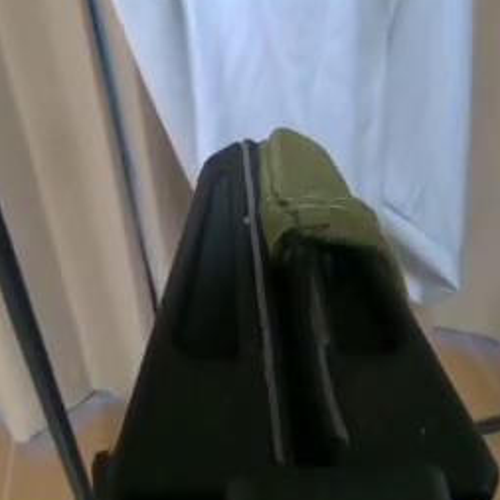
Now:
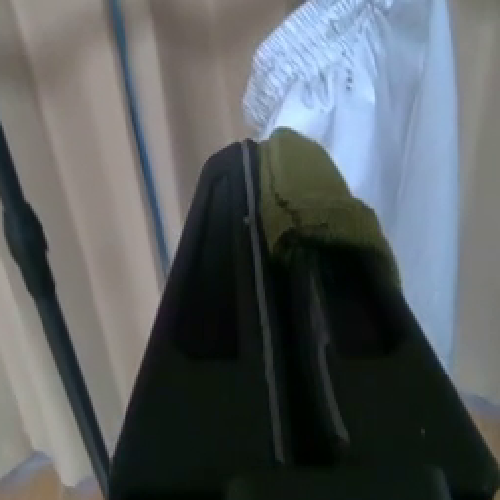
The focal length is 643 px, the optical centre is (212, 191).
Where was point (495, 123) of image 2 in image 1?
out of view
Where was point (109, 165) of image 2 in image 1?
[50, 11]
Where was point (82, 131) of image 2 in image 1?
out of view
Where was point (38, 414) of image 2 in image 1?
out of view
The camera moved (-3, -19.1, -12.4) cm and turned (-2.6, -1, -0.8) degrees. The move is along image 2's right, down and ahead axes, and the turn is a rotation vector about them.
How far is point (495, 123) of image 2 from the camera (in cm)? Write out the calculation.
Same point in image 1: out of view, so can't triangulate
Depth ≈ 87.7 cm
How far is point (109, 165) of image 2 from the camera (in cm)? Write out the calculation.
Same point in image 1: (50, 11)
Lens distortion: small
With the camera's turn undone = (50, 11) rotated by (2.6, 1, 0.8) degrees = (62, -22)
Disparity in y = -22 - 165 = -187 px
Pixels from centre = -22 - 191 = -213 px
Depth = (focal length * move down - pixels from centre * move ahead) / disparity = (643 * (-19.1) - (-213) * (-12.4)) / (-187) = (-12281.3 - 2641.2) / (-187) = -14922.5 / (-187) = 79.8 cm
